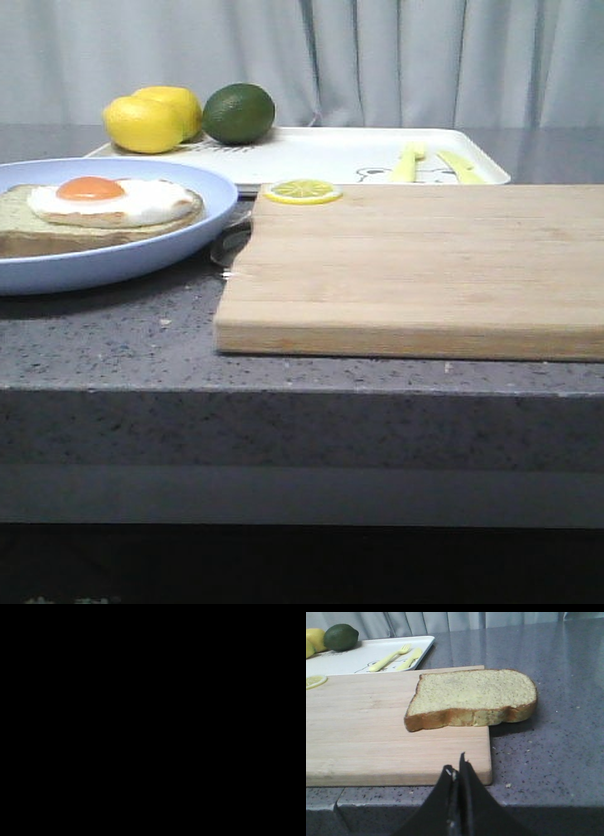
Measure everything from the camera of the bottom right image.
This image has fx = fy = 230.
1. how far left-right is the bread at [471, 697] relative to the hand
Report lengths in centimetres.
right: 1.6 centimetres
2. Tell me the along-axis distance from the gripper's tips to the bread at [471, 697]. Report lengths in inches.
5.8 inches
